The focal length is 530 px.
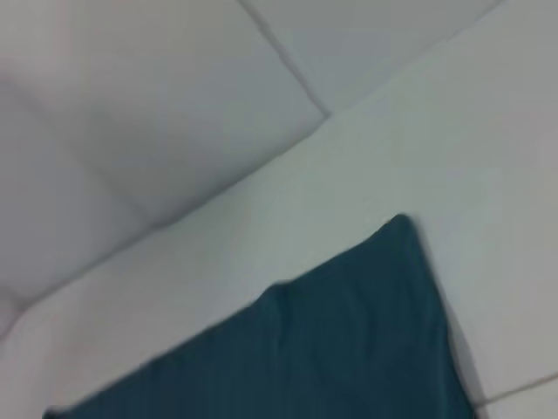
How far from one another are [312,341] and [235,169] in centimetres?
47.0

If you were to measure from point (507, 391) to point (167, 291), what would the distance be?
0.52 metres

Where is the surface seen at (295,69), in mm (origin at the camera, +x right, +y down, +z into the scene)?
(17, -214, 799)

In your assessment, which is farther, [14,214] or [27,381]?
[14,214]

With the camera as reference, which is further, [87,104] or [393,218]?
[87,104]

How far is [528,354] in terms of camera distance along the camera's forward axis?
0.34 metres

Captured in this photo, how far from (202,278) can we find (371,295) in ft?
1.01

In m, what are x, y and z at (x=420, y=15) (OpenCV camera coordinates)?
(0.193, -0.277, 0.753)

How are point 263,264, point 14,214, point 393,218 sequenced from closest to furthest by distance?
1. point 393,218
2. point 263,264
3. point 14,214

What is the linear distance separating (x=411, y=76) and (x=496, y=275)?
0.44m

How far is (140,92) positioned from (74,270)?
413 mm

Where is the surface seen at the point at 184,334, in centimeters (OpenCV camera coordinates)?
(-11.9, 14.8, 63.5)

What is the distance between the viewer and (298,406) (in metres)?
0.43

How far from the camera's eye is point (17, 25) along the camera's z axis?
77.9cm

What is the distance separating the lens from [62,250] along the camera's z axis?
101.6cm

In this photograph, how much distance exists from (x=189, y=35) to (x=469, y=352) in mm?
601

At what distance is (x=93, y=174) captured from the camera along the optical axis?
917 mm

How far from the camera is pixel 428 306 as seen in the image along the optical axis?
0.42 m

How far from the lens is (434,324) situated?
0.41 metres

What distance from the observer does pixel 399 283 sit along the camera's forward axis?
463 mm

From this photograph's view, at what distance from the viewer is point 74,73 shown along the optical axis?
2.679 ft

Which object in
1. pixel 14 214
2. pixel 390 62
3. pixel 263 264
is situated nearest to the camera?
pixel 263 264

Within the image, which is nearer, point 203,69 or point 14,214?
point 203,69
